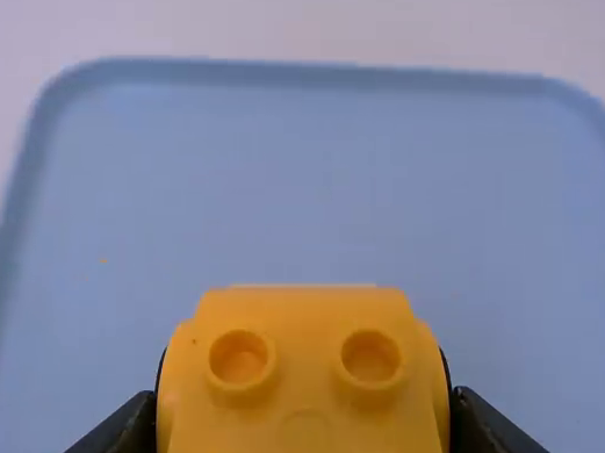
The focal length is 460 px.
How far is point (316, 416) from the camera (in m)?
0.08
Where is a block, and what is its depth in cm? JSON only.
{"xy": [304, 431], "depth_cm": 7.5}
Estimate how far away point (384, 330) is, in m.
0.08
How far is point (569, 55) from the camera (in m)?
0.27
